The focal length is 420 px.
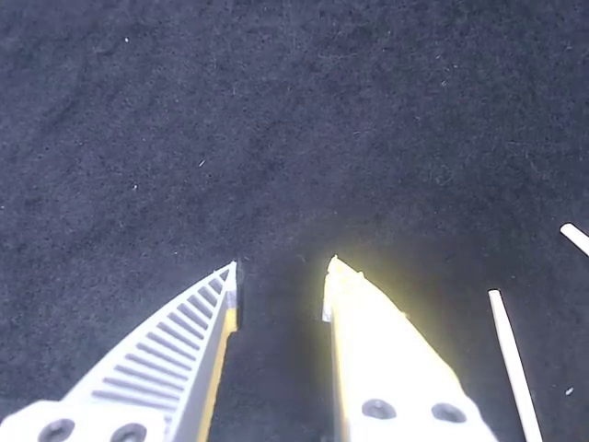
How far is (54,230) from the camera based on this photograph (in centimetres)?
15.5

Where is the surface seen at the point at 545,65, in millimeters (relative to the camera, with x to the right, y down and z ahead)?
(107, -61, 171)

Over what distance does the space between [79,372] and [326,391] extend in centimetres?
9.2

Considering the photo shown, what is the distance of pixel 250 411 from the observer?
158 mm

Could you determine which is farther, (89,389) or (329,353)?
(329,353)

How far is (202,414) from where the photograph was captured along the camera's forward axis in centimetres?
9.0

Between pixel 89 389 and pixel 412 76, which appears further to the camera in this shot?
pixel 412 76

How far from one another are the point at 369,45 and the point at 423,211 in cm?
6.9

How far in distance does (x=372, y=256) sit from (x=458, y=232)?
0.119ft

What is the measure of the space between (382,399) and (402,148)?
0.110 m

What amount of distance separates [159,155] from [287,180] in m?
0.049

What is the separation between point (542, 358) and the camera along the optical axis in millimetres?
168

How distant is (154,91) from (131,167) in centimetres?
3.0

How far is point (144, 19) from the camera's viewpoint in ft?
0.523

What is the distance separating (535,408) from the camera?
0.547ft

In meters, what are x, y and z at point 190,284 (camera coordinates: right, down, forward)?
(-0.035, 0.026, 0.158)

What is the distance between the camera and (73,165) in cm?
15.6

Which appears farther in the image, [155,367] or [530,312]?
[530,312]

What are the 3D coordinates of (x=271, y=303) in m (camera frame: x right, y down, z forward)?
(-0.005, 0.034, 0.160)

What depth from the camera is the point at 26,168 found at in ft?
0.510

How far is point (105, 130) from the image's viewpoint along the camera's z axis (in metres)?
0.158
